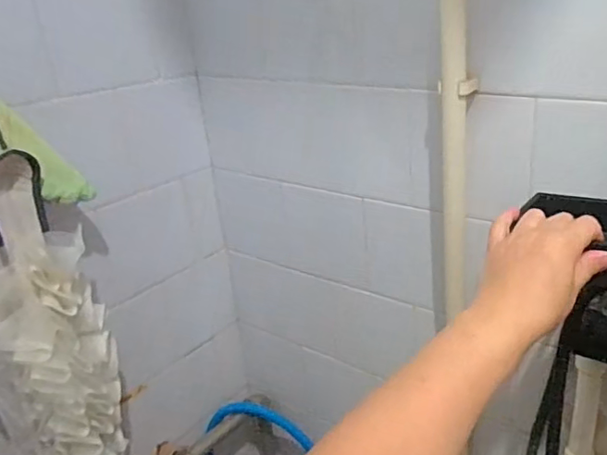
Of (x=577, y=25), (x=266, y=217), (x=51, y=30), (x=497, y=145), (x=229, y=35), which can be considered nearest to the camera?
(x=577, y=25)

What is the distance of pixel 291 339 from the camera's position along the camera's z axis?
1.101 metres

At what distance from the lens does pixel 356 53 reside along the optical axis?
995mm

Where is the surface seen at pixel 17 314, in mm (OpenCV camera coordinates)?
(-316, 98, 656)

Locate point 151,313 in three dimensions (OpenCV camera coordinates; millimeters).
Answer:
(-234, 135, 896)

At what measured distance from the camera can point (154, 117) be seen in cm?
82.3

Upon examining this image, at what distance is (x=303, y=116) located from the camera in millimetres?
998

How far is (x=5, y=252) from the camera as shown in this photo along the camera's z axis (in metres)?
0.645

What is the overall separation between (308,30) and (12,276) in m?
0.603

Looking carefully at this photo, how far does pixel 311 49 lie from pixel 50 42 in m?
0.431

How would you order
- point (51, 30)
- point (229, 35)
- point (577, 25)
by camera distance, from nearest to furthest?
point (577, 25)
point (51, 30)
point (229, 35)

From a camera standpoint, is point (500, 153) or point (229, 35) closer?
point (500, 153)

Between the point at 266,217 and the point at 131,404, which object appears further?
the point at 266,217

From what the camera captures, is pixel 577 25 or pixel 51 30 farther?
pixel 51 30

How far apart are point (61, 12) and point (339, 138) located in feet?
1.643

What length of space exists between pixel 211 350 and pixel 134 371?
150 mm

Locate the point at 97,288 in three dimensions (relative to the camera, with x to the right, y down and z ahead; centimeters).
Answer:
(-28.1, 8.4, 80.2)

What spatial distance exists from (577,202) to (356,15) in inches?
23.82

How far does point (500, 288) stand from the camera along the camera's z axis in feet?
1.295

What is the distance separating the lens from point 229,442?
3.238ft

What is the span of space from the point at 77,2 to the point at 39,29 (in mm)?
66

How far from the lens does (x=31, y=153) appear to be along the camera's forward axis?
62.9cm

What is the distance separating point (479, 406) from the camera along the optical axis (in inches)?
13.12
